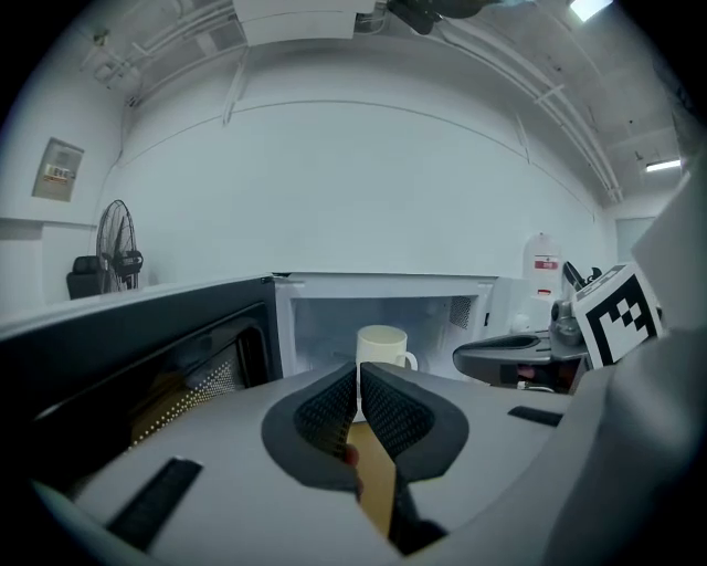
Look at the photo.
Tell me the distance from the viewpoint to the point at (447, 323). Give it in mm.
Answer:
311 millimetres.
Is it the point at (312, 286) or the point at (464, 317) that's farther from the camera?
Answer:
The point at (464, 317).
Check: the point at (278, 283) nearer than 100 millimetres to camera? (Y/N)
Answer:
N.
Please report the distance between the lens and the point at (497, 297). Give it in mm.
Answer:
224 millimetres.
Please tell me the depth of the point at (483, 299) as seen from the camera. Give it in mm.
Answer:
230 millimetres.
What's the distance from my viewpoint to the point at (261, 297) (mm)?
Answer:
140 millimetres.
